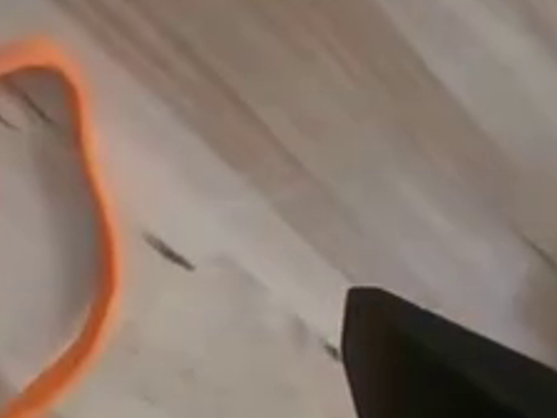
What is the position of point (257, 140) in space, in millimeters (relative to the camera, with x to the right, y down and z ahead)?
(-4, -11, 126)

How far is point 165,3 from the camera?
0.362 ft

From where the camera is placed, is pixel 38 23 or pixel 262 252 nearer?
pixel 38 23

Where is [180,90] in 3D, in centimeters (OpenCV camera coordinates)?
(-1.4, -1.7, 11.8)

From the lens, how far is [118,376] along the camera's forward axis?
0.462 feet

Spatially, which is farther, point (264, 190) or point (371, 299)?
point (264, 190)

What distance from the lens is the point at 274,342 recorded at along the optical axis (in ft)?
0.481

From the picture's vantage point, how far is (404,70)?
0.127 metres

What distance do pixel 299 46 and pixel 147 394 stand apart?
0.068 meters

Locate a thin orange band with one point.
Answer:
(23, 217)

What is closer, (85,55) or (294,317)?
(85,55)

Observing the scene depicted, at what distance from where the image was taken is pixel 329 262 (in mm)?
141

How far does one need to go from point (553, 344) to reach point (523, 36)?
0.064m

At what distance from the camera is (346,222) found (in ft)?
0.452

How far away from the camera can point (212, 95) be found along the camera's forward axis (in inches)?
4.71

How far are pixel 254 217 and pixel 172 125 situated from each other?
0.022 metres

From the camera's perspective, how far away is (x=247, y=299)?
140mm

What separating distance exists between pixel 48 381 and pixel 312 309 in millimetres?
47
